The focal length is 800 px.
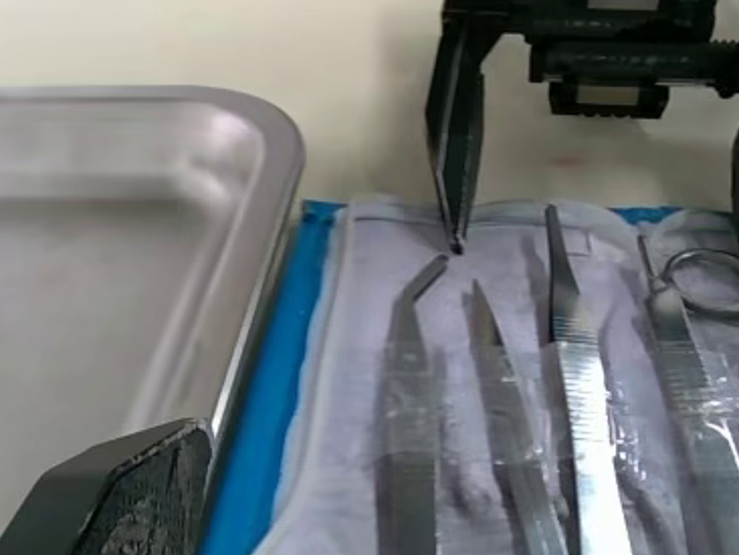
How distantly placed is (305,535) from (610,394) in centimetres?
7.3

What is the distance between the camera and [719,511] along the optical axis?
0.147 m

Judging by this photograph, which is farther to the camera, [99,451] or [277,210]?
[277,210]

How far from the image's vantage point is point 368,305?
197 mm

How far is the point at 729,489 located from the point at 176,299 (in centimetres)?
13.8

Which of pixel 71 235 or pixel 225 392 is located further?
pixel 71 235

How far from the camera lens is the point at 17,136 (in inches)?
9.71

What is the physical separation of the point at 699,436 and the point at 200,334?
10.5cm

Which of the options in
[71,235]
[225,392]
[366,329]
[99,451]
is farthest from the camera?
[71,235]

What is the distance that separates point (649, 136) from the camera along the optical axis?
26.5 cm

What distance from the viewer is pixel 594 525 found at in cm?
14.3

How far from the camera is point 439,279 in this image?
0.668 feet

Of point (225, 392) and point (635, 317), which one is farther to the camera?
point (635, 317)

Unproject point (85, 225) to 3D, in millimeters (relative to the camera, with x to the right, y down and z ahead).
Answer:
(-82, -15, 237)

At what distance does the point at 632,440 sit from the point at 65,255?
15.8cm

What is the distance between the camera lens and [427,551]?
138 millimetres

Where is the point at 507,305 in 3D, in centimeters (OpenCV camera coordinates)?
(3.4, 0.7, 19.5)

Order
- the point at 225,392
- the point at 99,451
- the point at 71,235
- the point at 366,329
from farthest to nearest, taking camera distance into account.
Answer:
the point at 71,235, the point at 366,329, the point at 225,392, the point at 99,451

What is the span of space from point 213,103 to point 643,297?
0.131 metres

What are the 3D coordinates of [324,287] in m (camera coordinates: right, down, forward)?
(-0.011, 0.003, 0.205)

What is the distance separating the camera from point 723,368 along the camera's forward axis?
0.581 ft

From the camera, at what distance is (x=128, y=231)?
0.762 feet

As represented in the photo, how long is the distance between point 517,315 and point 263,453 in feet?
0.230
